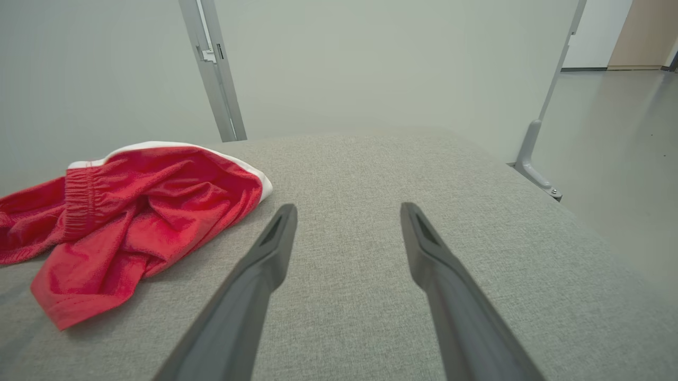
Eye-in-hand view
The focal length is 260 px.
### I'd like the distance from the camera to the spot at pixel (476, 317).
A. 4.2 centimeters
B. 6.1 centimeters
B

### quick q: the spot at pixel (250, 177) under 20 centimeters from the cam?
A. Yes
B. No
B

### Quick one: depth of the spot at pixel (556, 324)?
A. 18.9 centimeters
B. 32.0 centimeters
A

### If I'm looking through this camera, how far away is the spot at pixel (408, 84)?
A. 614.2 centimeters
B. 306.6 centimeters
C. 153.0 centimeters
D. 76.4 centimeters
D

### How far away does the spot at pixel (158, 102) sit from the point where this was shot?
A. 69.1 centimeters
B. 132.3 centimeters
A

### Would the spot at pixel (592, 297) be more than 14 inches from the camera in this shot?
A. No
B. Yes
A

